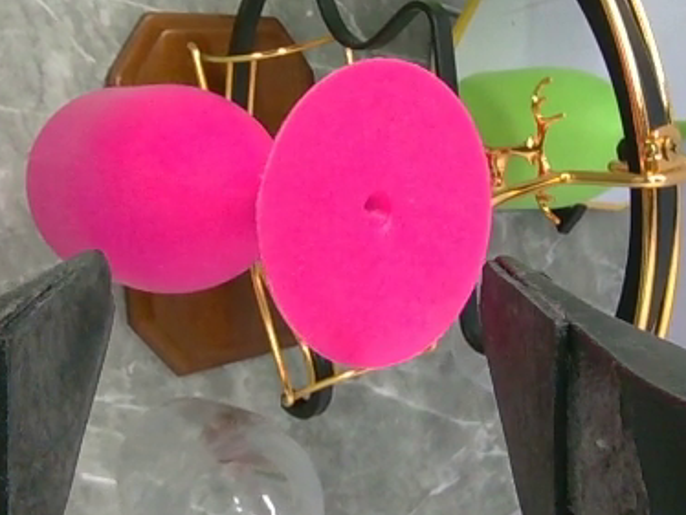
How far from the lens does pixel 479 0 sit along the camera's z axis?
0.43 metres

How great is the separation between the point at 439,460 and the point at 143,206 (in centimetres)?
42.6

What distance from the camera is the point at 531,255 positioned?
631 mm

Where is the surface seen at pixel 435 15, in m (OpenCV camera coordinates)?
(0.037, -0.096, 0.278)

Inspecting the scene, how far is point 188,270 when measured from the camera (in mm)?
238

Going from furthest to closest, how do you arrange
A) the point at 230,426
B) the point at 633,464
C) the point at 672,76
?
the point at 672,76 > the point at 230,426 > the point at 633,464

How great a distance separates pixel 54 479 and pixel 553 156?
0.992ft

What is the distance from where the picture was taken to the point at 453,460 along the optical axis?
0.60m

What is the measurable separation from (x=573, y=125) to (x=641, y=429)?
0.31 metres

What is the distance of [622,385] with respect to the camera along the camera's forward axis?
0.08 m

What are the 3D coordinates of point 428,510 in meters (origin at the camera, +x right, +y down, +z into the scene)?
(0.066, 0.197, 0.588)

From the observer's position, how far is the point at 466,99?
0.40 meters

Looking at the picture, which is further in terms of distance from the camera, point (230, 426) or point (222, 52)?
point (230, 426)

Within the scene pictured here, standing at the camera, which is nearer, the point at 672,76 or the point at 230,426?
the point at 230,426

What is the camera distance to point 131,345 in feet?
1.40

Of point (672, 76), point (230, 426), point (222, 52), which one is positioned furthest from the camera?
point (672, 76)

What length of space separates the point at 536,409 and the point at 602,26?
0.511ft

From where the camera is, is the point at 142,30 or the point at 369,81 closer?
the point at 369,81

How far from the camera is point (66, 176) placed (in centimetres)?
24.8

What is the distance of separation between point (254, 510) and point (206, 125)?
33.2 centimetres

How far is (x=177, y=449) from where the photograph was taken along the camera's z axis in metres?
0.45

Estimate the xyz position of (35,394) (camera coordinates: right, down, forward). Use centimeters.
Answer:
(-4.6, 2.1, 11.0)
